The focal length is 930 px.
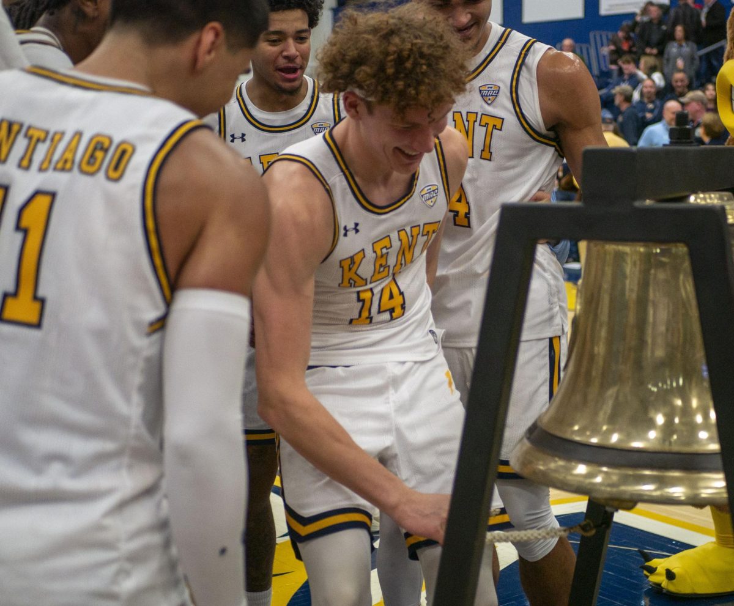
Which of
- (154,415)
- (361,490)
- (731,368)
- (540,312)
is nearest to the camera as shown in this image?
(731,368)

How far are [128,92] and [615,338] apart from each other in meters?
0.85

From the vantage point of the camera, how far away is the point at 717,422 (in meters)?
1.21

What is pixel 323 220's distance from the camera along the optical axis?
2217 mm

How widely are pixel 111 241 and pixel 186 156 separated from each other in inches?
6.3

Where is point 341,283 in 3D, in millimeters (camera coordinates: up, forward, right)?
(49, 2314, -65)

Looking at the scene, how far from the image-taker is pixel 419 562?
264cm

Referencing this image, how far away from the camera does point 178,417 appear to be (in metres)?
1.30

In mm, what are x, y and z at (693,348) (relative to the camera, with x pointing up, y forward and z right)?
(-72, 1481, 519)

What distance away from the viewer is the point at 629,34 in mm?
15445

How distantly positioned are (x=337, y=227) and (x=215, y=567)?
3.46 feet

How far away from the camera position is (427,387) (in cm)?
242

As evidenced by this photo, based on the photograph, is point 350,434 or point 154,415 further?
point 350,434

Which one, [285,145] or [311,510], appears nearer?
[311,510]

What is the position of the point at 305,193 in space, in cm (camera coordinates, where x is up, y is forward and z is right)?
(26, 221, -15)

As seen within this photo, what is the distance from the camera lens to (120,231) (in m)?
1.31

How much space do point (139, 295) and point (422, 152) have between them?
1064 mm

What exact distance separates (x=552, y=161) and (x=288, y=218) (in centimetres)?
120

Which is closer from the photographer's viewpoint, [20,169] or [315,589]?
[20,169]

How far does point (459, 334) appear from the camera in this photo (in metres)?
3.00

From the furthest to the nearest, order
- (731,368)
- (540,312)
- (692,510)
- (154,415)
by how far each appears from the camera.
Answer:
(692,510)
(540,312)
(154,415)
(731,368)

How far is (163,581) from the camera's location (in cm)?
146

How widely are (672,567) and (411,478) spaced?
5.45 ft
